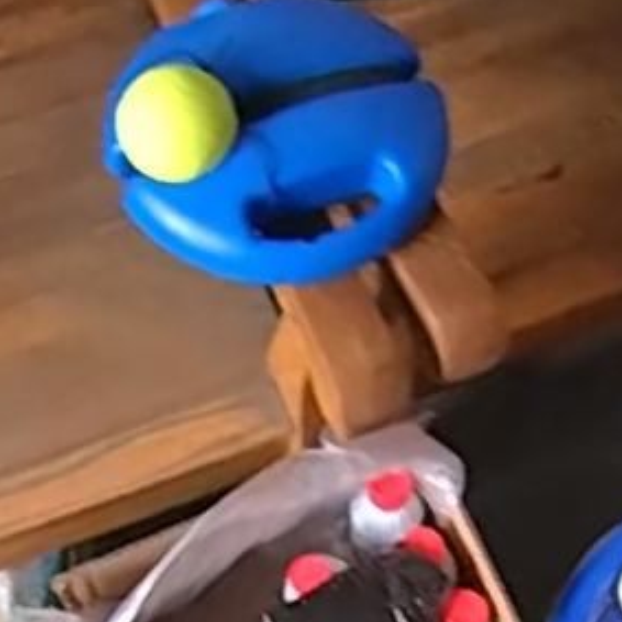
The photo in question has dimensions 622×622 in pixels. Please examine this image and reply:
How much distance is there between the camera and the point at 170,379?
0.951 meters

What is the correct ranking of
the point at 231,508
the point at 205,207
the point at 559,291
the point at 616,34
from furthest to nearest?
the point at 616,34 → the point at 559,291 → the point at 231,508 → the point at 205,207

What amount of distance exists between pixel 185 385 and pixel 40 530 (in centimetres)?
14.8

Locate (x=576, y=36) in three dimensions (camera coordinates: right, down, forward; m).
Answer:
(0.227, -0.234, 1.112)

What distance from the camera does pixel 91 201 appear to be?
102.2 cm

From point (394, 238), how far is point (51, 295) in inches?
14.28

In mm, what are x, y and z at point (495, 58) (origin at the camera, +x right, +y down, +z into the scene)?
(155, -213, 1097)

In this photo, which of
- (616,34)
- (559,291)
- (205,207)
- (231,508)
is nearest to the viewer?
(205,207)

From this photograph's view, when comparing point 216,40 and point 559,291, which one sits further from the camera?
point 559,291

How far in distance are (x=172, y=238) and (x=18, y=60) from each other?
404mm

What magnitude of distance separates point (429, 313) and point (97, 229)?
369 mm

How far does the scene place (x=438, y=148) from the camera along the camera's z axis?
746mm

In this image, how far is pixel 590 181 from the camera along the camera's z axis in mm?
1023

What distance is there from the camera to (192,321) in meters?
0.967

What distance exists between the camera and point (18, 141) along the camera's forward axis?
1070 millimetres

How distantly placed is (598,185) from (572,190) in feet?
0.071

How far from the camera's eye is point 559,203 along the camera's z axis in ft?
3.310

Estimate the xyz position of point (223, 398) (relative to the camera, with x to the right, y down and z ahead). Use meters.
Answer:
(-0.064, 0.064, 0.936)

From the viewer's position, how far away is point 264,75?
0.741 meters

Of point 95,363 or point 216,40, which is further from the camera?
point 95,363

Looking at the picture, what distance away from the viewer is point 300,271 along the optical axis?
73.0cm

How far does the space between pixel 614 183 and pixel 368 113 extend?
358mm

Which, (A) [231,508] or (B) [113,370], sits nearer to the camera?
(A) [231,508]
